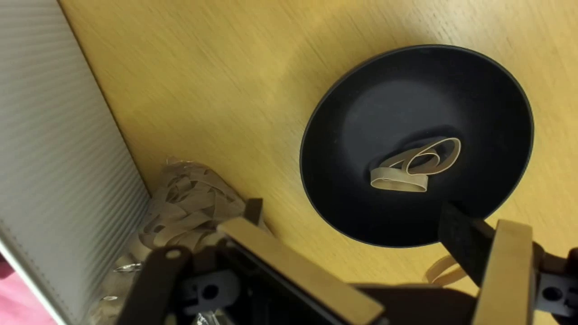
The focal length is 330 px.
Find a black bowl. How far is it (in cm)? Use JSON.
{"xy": [430, 91], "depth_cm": 28.5}
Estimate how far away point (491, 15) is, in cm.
25.8
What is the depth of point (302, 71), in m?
0.291
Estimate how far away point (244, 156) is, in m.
0.336
